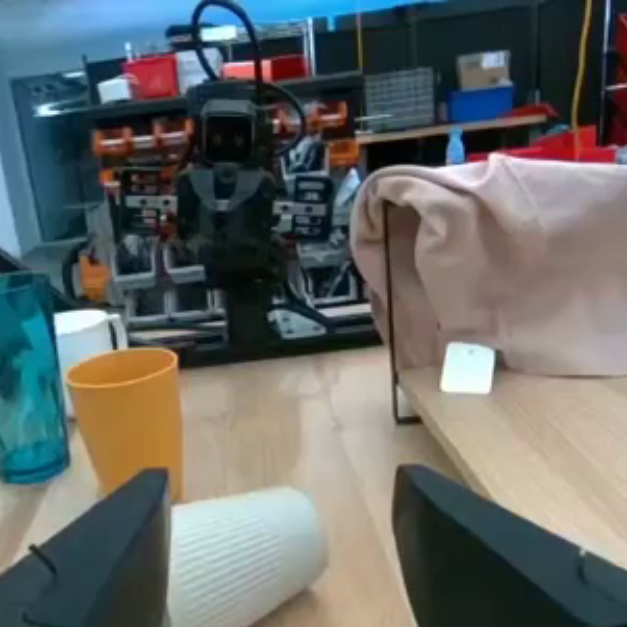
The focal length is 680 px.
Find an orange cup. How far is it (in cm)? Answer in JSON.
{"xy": [140, 430], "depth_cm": 44.4}
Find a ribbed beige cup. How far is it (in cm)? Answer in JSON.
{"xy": [246, 538], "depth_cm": 32.8}
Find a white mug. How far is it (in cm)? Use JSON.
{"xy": [84, 325], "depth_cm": 62.3}
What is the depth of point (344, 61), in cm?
387.1
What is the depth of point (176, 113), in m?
2.279
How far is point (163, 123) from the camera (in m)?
2.263
